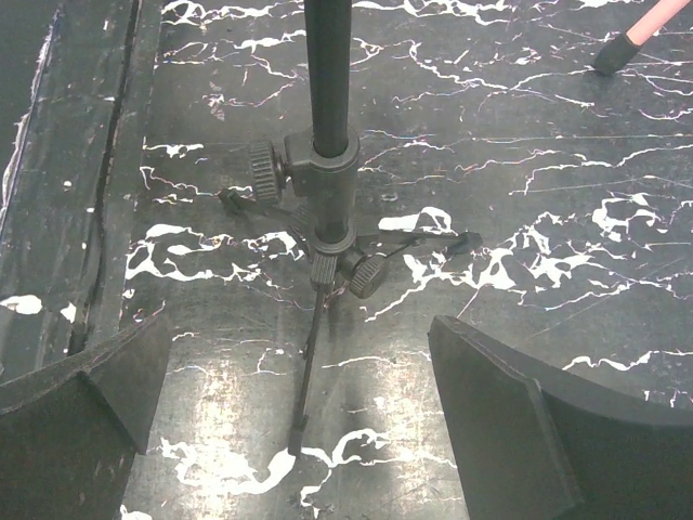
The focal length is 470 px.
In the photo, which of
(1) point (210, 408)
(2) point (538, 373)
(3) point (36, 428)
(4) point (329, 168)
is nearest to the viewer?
(3) point (36, 428)

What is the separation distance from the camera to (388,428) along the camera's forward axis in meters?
0.272

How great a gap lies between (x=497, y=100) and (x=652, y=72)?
0.385 ft

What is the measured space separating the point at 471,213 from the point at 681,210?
13.7 centimetres

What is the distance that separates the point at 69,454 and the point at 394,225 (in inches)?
10.04

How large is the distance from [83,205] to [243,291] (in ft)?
0.448

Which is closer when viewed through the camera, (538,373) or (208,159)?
(538,373)

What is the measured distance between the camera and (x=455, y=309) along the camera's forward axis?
29.8cm

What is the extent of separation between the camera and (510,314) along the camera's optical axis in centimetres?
29.7

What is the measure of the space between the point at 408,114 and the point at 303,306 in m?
0.161

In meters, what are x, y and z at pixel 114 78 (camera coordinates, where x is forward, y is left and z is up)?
(0.357, 0.184, 0.144)

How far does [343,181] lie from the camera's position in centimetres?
16.1

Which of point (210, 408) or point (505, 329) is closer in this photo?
point (210, 408)

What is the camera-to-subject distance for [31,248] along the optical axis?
11.99 inches

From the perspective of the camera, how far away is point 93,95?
0.350m

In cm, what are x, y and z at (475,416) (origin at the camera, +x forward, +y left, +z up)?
(11.0, -2.9, -3.6)

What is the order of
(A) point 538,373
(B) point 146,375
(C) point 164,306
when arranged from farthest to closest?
(C) point 164,306 > (B) point 146,375 > (A) point 538,373

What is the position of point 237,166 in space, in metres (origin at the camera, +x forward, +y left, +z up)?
(0.329, 0.078, 0.067)

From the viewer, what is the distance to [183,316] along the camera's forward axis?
0.290 meters

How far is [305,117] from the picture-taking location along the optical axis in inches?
13.54

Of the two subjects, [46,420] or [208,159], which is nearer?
[46,420]

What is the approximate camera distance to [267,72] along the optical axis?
35.8 cm

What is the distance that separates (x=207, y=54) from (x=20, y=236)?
0.642 feet
